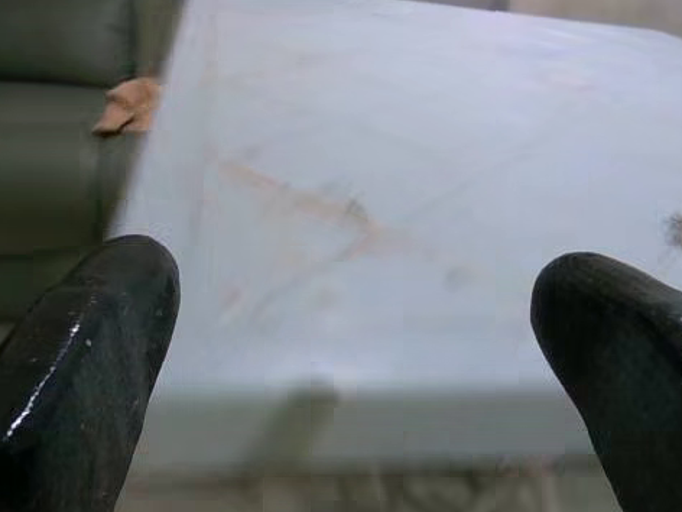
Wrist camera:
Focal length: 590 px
Estimate the depth separation of point (221, 71) relative to point (304, 197). Tell me briefly.
Approximately 16.5 centimetres.

Between point (221, 71) and point (476, 132), what's the distance? Tell me briefly.
21.6 centimetres or so.

Identify the one closer to the camera: point (309, 375) or point (437, 18). Tell me briefly.
Point (309, 375) sits closer.

depth from camera for point (476, 132)
Tell me briefly.
44.8 centimetres or so.

